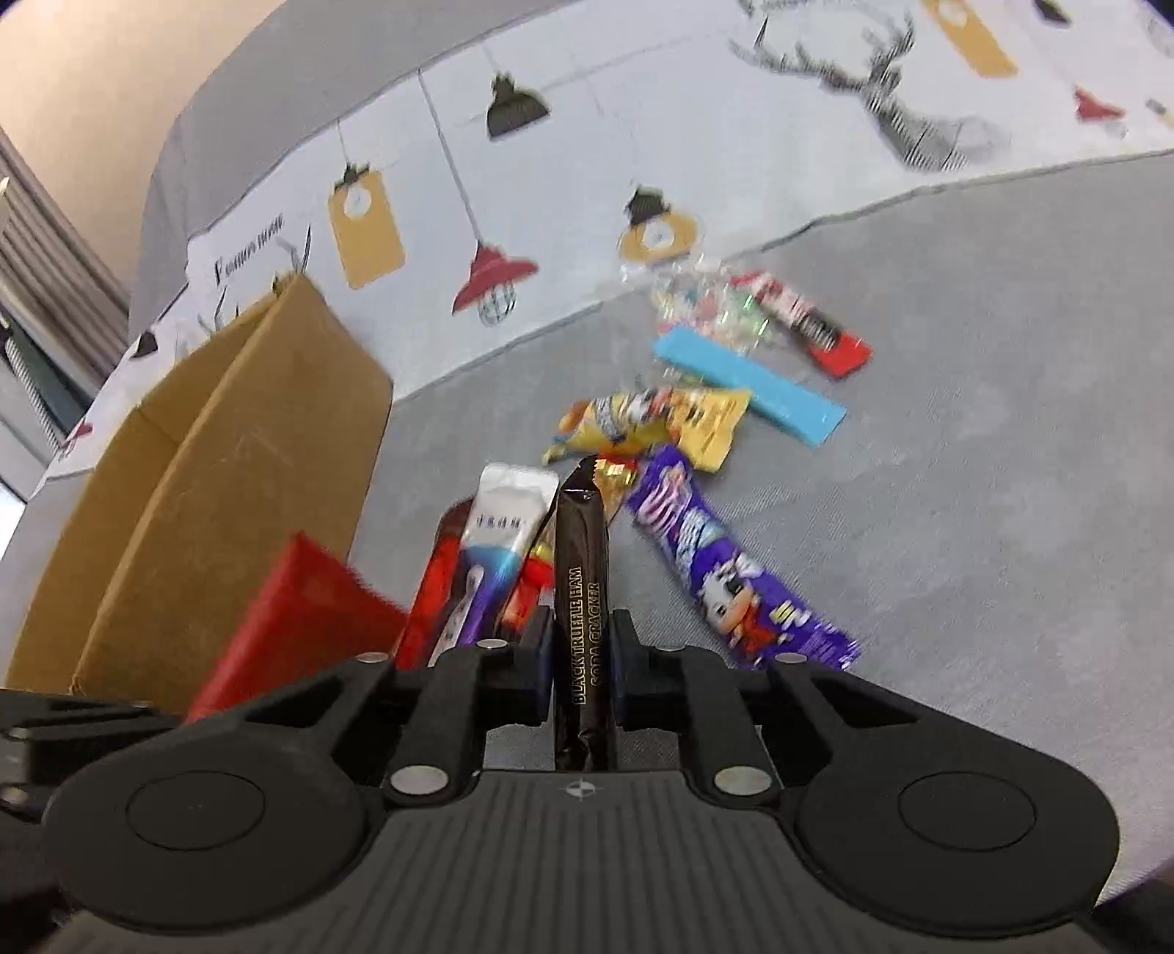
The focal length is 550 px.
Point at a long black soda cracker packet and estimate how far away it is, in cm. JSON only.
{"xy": [585, 733], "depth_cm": 11.6}
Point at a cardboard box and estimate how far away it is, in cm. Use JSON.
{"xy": [254, 445], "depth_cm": 26.6}
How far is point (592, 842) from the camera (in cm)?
4.7
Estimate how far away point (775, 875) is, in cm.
4.2
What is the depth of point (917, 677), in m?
0.148
